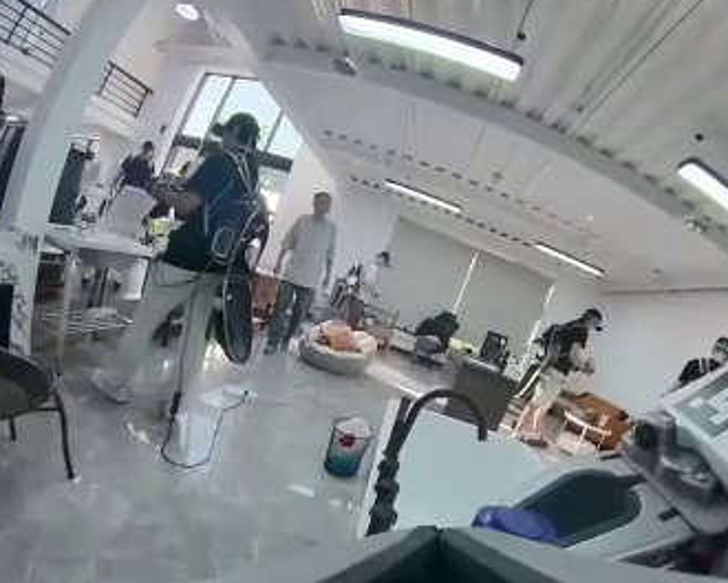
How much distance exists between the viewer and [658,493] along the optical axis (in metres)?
0.108

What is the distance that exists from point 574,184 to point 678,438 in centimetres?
394.7

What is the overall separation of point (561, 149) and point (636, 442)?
325.9cm

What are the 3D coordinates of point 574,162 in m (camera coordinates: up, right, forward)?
(1.253, 1.812, 2.627)

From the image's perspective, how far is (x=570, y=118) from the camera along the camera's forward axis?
2.403 metres

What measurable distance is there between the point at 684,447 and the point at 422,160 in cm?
482.8

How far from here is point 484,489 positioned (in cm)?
113.2

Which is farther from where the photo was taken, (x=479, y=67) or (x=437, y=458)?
(x=479, y=67)

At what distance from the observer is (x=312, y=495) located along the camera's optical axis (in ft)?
4.795

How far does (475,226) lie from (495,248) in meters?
0.443

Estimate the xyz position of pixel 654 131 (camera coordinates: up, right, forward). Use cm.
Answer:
(137.3, 210.1, 193.5)

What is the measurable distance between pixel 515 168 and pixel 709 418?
4079mm

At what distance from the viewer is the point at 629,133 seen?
2.142 meters

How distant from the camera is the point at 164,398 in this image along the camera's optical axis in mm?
1818

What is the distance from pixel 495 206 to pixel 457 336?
6.519ft

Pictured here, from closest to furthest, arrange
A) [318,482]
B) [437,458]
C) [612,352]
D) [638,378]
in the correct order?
[437,458]
[318,482]
[638,378]
[612,352]

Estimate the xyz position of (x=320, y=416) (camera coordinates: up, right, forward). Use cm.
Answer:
(-93.1, -35.1, 244.0)

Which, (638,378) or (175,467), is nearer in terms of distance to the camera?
(175,467)

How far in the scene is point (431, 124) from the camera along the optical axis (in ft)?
11.636

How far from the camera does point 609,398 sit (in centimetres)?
397.3

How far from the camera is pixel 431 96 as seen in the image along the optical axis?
112.03 inches

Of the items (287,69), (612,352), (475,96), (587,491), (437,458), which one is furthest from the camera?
(612,352)

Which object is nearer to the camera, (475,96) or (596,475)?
(596,475)
